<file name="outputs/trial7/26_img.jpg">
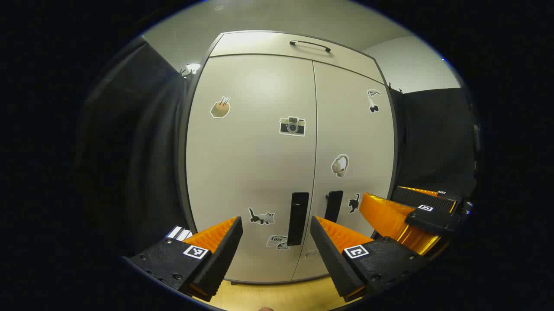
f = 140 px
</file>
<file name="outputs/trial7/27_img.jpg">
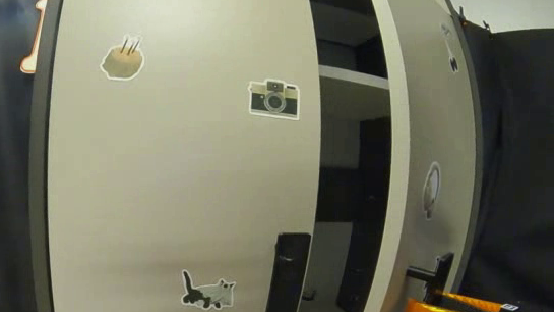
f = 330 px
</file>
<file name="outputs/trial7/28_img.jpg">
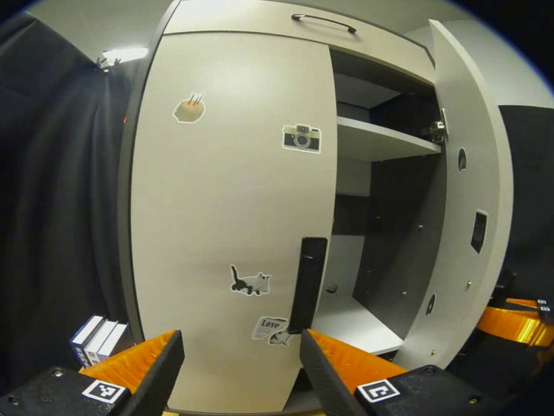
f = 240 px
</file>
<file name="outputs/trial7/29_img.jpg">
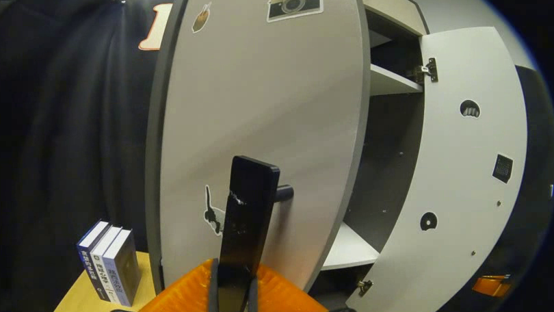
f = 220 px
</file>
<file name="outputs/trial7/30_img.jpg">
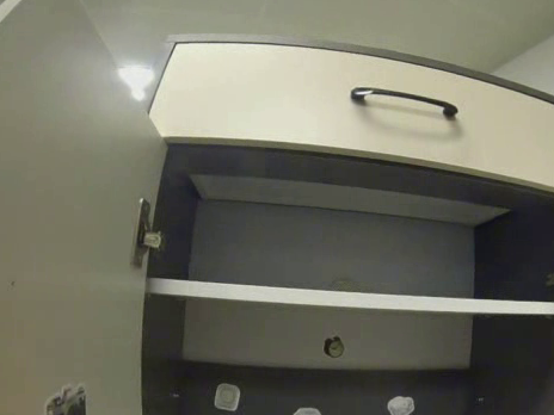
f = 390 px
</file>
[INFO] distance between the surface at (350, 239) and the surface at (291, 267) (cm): 5
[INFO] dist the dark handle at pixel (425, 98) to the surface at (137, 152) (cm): 13
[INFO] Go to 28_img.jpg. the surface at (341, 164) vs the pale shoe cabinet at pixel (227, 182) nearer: pale shoe cabinet at pixel (227, 182)
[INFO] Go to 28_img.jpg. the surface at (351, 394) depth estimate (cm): 6
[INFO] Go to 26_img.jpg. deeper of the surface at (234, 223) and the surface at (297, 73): surface at (297, 73)
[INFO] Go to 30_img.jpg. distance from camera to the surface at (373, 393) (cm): 24
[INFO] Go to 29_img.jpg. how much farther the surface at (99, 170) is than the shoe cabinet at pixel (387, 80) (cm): 13
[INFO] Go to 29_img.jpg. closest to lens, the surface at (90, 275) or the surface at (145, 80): surface at (90, 275)
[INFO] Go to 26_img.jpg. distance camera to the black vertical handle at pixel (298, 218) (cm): 23
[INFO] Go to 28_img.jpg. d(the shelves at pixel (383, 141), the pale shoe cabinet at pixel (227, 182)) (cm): 30
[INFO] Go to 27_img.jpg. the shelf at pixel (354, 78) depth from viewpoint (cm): 38
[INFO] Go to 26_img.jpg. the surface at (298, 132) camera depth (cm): 25
